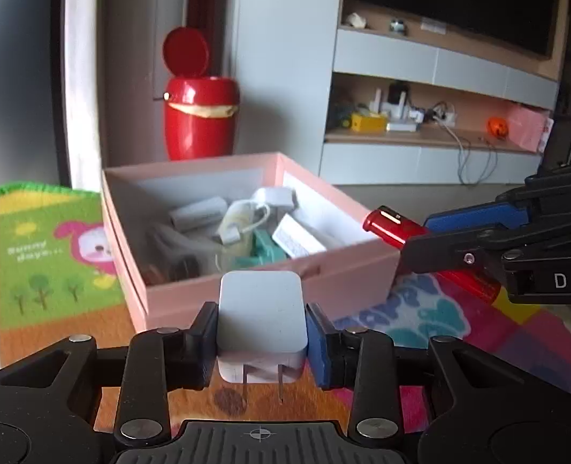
| point (70, 31)-point (532, 15) closer to camera | point (70, 31) |
| point (208, 105)-point (524, 21) closer to camera | point (208, 105) |
| point (108, 161)-point (301, 88) closer to camera | point (108, 161) |
| distance between point (245, 104) and point (108, 161) (m) | 0.62 |
